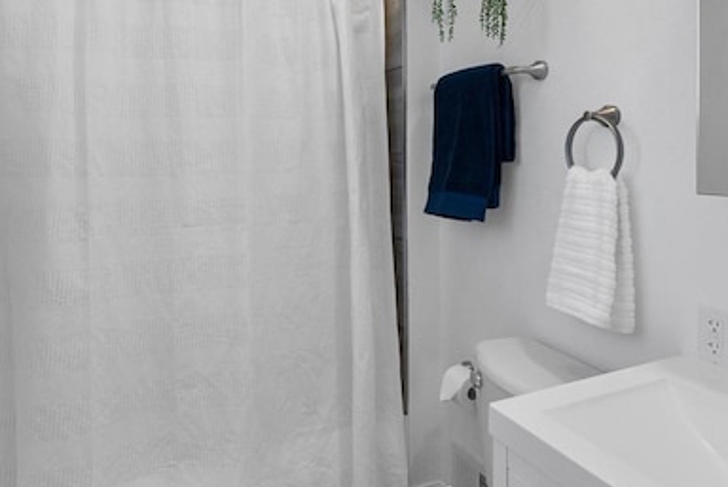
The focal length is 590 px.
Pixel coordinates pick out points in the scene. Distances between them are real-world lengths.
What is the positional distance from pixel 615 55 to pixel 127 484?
5.62 ft

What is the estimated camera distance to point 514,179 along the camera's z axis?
1.66 metres

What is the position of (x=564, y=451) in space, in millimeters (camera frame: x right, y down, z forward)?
(278, 289, 808)

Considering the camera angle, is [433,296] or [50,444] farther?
[433,296]

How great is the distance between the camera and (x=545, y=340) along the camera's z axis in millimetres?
1558

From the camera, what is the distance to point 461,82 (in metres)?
1.69

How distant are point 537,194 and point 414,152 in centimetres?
55

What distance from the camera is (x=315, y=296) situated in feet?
6.27

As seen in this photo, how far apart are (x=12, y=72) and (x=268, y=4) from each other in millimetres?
727

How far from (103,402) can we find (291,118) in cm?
99

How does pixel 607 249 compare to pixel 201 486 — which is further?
pixel 201 486

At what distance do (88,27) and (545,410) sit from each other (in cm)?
150

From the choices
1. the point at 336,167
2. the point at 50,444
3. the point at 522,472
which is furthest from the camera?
the point at 336,167

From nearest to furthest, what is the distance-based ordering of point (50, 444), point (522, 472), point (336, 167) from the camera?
point (522, 472)
point (50, 444)
point (336, 167)

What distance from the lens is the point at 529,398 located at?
99 cm

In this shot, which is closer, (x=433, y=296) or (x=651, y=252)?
(x=651, y=252)

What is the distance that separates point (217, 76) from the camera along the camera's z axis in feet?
5.78

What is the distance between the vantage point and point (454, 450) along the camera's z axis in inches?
76.5

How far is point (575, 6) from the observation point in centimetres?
141

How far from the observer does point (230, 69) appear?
1.78m

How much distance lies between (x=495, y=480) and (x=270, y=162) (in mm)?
1196

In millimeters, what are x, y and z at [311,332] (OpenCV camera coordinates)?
(-167, 289, 1911)

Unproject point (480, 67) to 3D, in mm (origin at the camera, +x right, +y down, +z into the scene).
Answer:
(325, -489, 1645)
